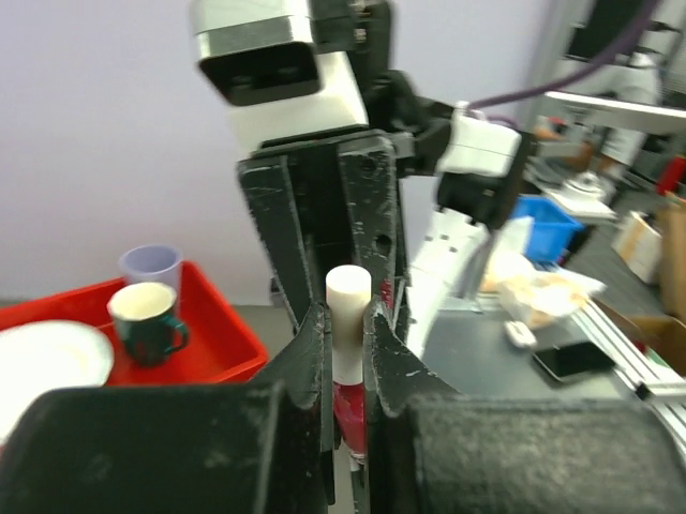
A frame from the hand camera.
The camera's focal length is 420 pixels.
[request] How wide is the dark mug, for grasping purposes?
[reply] ~8 cm
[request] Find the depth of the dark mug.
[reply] ~59 cm
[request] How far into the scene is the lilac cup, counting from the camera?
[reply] ~69 cm
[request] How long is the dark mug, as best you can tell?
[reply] ~12 cm
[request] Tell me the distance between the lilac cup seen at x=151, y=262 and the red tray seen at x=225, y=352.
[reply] ~19 cm
